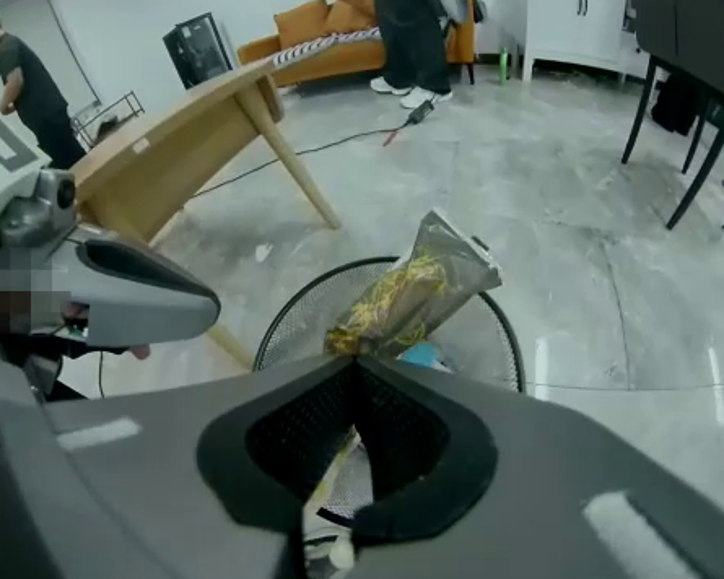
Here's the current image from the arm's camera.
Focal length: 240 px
[request] In this image, which is closer: the point at (405, 103) or the point at (360, 207)? Format: JSON
[reply] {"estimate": "point at (360, 207)"}
[request] The point at (576, 223) vs the point at (545, 46): is the first one farther from the camera? Format: JSON
[reply] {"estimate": false}
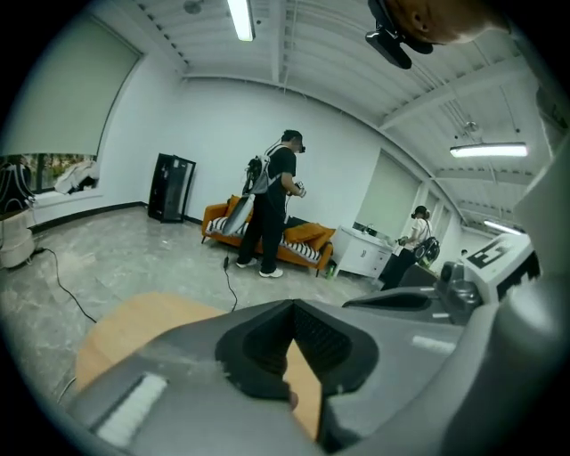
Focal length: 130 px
[request] In this image, which is closer: the point at (313, 188) or the point at (247, 194)? Format: JSON
[reply] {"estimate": "point at (247, 194)"}
[request] The point at (255, 301) vs the point at (330, 158): is the first one farther from the camera? Format: JSON
[reply] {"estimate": false}
